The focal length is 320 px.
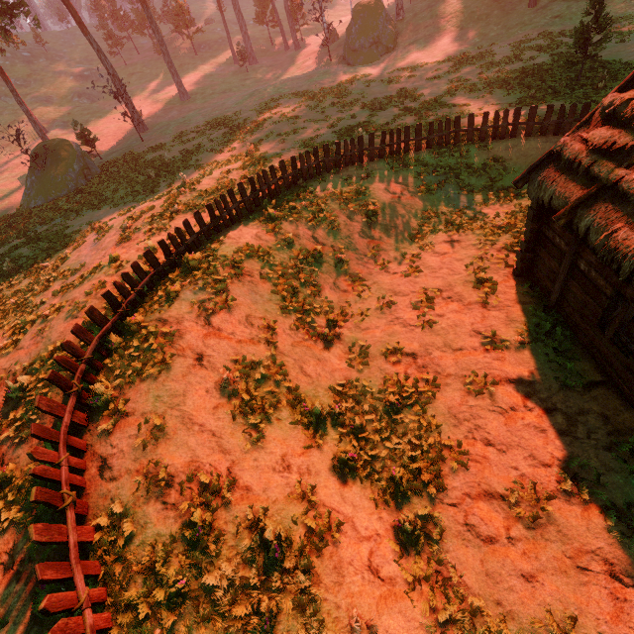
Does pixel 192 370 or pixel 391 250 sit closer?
pixel 192 370

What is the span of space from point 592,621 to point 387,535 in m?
3.42

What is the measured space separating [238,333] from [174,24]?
230 feet

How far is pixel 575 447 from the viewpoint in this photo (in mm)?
6992

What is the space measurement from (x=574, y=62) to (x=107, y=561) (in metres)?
27.5

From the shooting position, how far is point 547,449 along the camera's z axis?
7.10m

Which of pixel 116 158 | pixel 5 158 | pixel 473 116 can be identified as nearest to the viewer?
pixel 473 116

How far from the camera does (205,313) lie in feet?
30.6

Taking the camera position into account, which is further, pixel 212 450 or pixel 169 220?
pixel 169 220

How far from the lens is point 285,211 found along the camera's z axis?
44.3 feet

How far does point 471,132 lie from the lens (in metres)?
15.6

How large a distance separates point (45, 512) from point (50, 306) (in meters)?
7.70

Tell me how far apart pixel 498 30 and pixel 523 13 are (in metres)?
2.77

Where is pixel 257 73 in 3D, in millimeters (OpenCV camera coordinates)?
(-8992, -36489, 47562)

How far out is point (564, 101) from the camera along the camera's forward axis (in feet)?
53.8

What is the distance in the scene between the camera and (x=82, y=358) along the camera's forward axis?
771 centimetres

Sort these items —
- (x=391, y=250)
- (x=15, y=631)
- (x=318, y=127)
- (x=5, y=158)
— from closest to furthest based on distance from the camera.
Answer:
(x=15, y=631) < (x=391, y=250) < (x=318, y=127) < (x=5, y=158)

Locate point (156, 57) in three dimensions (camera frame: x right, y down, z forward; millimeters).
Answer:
(-29564, -47576, 58219)

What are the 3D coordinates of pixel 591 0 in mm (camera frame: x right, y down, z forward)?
(13462, -15499, 15523)

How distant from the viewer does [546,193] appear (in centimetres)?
818

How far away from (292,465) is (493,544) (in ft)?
14.1

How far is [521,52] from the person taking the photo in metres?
23.8

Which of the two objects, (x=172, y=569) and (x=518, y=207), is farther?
(x=518, y=207)
